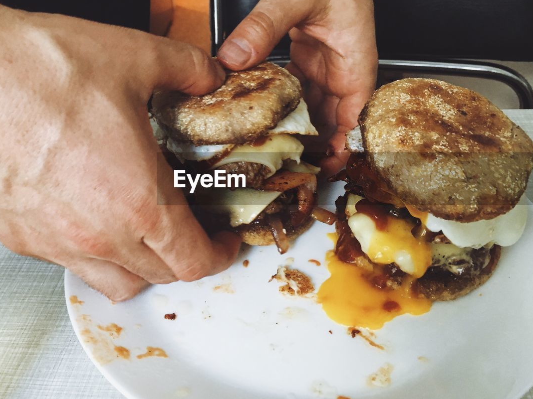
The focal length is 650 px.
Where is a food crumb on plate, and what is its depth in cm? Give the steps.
Location: (293, 282)
Opposite edges: (275, 273), (314, 290)
Span in pixels = sqrt((314 - 275)^2 + (290 - 273)^2) = 43 px
Actual span: about 2.4 cm
Distance from the camera = focal length * actual span / span in pixels = 650 * 2.4 / 43 = 36.3 cm
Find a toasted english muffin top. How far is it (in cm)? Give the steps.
Location: (446, 150)
Opposite edges: (364, 107), (524, 189)
Span in pixels = sqrt((524 - 364)^2 + (189 - 107)^2) = 180 px
Actual span: about 8.8 cm
Distance from the camera = focal length * actual span / span in pixels = 650 * 8.8 / 180 = 31.8 cm
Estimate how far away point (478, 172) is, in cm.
30.8
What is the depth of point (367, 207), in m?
0.35
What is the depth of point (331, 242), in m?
0.39
